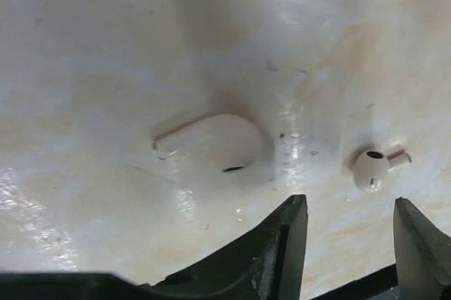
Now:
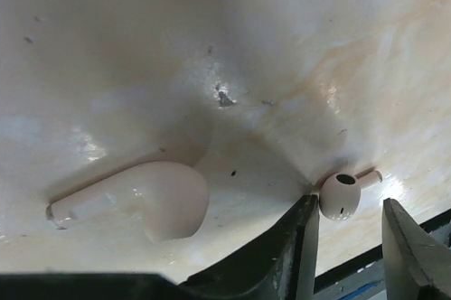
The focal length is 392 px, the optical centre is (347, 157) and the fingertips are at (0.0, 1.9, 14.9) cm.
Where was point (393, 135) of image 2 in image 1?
[419, 116]
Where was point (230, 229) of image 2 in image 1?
[282, 193]
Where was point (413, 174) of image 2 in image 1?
[449, 164]
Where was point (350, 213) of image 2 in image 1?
[381, 186]
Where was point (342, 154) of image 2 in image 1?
[373, 130]
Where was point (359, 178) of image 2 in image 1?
[390, 158]
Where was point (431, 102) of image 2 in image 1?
[450, 84]
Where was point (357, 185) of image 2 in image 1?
[385, 162]
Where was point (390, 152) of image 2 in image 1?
[420, 134]
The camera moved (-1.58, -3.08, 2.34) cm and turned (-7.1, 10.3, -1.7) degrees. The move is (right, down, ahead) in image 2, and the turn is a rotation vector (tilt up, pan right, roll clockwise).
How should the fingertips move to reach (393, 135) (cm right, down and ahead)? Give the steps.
In image 1: (419, 116)
Lens distortion: small
Without the rotation = (419, 116) rotated by (7.1, -10.3, 1.7) degrees = (350, 68)
Disparity in y = 68 - 135 = -67 px
Pixels from centre = 68 - 157 = -89 px
Depth = (focal length · move down - pixels from centre · move ahead) / disparity = (392 · (-3.08) - (-89) · 2.34) / (-67) = (-1207.36 - (-208.26)) / (-67) = -999.1 / (-67) = 14.9 cm
Right of the camera = (x - centre x) · depth / focal length = (393 - 347) · 14.9 / 392 = 1.7 cm
Down from the camera = (y - centre y) · depth / focal length = (135 - 157) · 14.9 / 392 = -0.8 cm
Offset = (right, down, depth) - fingertips = (1.7, -0.8, 14.9) - (0.0, 1.9, 14.9) = (1.7, -2.7, 0.0) cm
Between the fingers? no
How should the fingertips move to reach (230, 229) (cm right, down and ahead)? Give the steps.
In image 1: (282, 193)
Lens distortion: small
Without the rotation = (282, 193) rotated by (7.1, -10.3, 1.7) degrees = (206, 142)
Disparity in y = 142 - 229 = -87 px
Pixels from centre = 142 - 157 = -15 px
Depth = (focal length · move down - pixels from centre · move ahead) / disparity = (392 · (-3.08) - (-15) · 2.34) / (-87) = (-1207.36 - (-35.1)) / (-87) = -1172.26 / (-87) = 13.5 cm
Right of the camera = (x - centre x) · depth / focal length = (230 - 347) · 13.5 / 392 = -4.0 cm
Down from the camera = (y - centre y) · depth / focal length = (229 - 157) · 13.5 / 392 = 2.5 cm
Offset = (right, down, depth) - fingertips = (-4.0, 2.5, 13.5) - (0.0, 1.9, 14.9) = (-4.0, 0.6, -1.4) cm
Between the fingers? maybe
